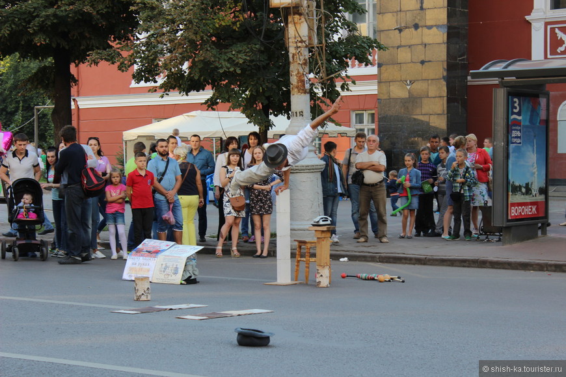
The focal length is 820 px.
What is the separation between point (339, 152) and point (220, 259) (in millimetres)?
17348

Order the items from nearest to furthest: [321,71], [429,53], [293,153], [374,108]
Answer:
[293,153] < [321,71] < [429,53] < [374,108]

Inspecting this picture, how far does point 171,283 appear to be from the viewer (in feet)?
35.1

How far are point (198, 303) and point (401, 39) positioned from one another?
56.7 feet

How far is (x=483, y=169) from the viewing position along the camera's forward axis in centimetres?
1470

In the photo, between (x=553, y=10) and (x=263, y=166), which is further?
(x=553, y=10)

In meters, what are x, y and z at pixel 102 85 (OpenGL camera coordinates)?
(-8.16, 4.66, -37.19)

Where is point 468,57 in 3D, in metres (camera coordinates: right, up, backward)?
(5.83, 4.11, -25.83)

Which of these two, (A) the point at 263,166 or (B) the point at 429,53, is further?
(B) the point at 429,53

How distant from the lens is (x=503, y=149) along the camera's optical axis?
13469 mm

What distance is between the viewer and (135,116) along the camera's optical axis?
119 feet

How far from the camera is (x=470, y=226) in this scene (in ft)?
51.1

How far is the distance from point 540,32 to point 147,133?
12688 mm

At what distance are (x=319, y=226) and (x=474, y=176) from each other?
5238 mm

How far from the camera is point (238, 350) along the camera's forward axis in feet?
21.8

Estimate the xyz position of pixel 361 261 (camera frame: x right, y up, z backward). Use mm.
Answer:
(1256, -1173, -13188)

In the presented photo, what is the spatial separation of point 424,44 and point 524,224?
11603mm

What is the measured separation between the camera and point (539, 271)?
1182cm

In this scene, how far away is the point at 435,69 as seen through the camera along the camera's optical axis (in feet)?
79.9

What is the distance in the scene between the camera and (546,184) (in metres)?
14.7

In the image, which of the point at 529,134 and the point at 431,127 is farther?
the point at 431,127

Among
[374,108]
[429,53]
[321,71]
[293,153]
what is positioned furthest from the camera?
[374,108]

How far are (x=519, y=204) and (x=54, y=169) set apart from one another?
7806mm
